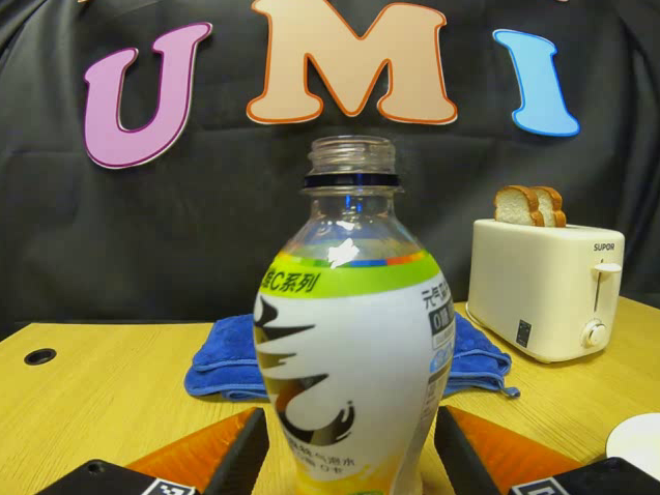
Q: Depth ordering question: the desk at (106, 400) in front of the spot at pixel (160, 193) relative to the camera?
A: yes
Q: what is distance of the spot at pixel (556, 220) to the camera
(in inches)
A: I'd say 13.1 inches.
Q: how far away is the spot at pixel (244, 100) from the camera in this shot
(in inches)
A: Approximately 19.3 inches.
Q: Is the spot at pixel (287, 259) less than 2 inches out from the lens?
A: no
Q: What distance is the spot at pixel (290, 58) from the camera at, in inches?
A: 18.6 inches from the camera.
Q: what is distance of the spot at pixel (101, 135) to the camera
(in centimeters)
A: 47.4 centimeters from the camera.
